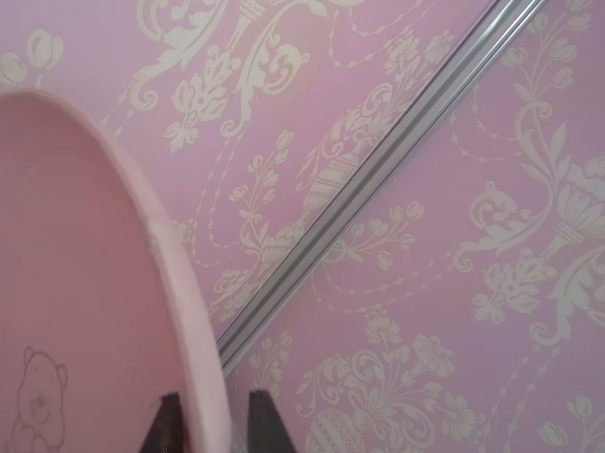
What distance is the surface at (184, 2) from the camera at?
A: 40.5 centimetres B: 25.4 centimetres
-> B
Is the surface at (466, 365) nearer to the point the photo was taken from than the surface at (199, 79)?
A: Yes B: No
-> B
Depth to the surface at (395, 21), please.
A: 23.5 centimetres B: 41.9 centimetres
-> B
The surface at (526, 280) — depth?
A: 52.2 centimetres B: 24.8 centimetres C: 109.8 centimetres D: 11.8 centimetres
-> A
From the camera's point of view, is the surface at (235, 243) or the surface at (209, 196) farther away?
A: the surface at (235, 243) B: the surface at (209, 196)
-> A
